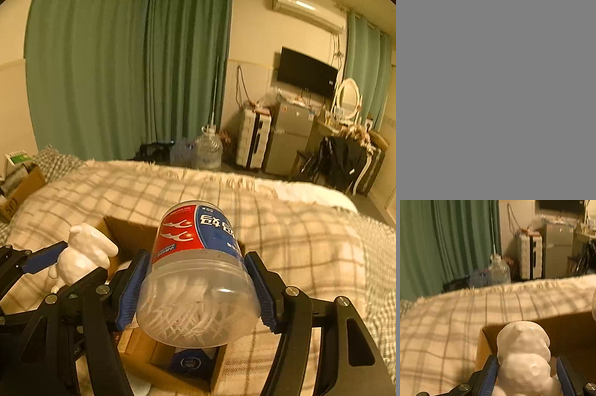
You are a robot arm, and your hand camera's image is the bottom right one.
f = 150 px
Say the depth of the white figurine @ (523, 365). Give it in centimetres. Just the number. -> 9.0
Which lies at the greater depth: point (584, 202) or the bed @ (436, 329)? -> point (584, 202)
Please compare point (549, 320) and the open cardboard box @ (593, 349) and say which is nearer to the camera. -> point (549, 320)
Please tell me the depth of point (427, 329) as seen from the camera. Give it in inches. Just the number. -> 12.9
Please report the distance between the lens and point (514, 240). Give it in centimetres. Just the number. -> 207.5
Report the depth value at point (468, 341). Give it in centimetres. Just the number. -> 30.6
